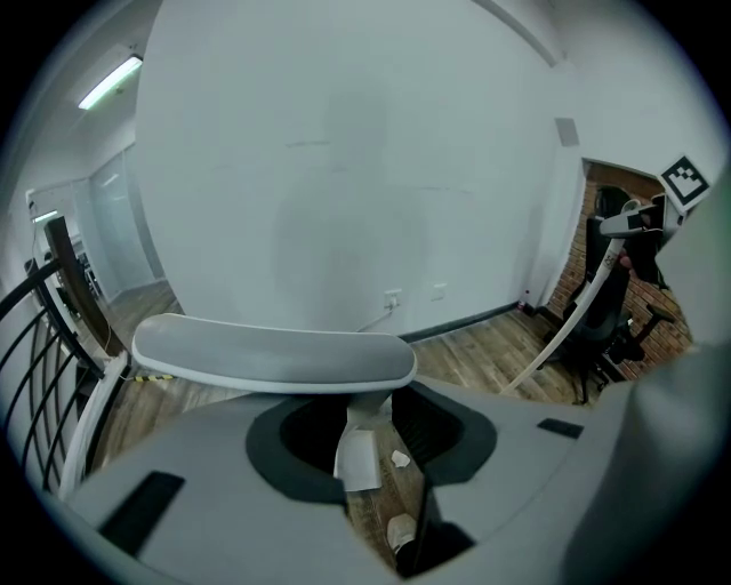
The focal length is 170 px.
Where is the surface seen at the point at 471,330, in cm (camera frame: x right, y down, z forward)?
(77.6, 29.3, 114.1)

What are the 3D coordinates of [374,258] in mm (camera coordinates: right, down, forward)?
(35, -135, 713)

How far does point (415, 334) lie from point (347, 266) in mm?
641

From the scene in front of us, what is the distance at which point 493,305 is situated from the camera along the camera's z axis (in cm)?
116.9

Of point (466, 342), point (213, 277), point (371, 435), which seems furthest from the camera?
point (466, 342)

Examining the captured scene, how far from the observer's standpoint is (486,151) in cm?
56.1

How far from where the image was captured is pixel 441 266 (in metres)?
0.83

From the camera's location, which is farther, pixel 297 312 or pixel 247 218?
pixel 297 312

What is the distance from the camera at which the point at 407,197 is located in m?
0.61

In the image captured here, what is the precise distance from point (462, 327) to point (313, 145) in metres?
1.36

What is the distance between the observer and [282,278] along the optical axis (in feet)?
2.12

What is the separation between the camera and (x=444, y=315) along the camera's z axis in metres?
1.04

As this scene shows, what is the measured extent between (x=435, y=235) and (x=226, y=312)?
998 millimetres

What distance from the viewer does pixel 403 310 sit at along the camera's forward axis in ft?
3.00

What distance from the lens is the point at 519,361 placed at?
871 mm

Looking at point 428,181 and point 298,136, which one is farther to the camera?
point 428,181

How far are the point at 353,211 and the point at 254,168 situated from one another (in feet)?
1.21

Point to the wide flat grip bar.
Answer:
[274, 354]
